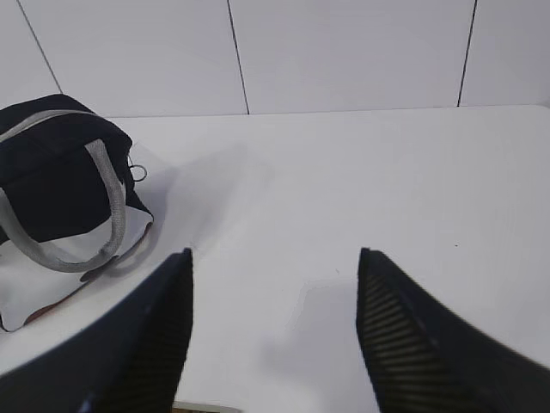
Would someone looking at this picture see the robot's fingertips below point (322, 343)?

No.

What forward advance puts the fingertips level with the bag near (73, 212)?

32.8 centimeters from the fingertips.

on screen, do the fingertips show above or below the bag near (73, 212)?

In the photo, the fingertips are below the bag near (73, 212).

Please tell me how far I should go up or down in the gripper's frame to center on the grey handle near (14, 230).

You'd move 14.3 centimeters down.

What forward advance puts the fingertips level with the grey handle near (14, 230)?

28.6 centimeters from the fingertips.

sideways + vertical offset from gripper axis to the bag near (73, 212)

It's 21.7 centimeters left and 14.6 centimeters down.

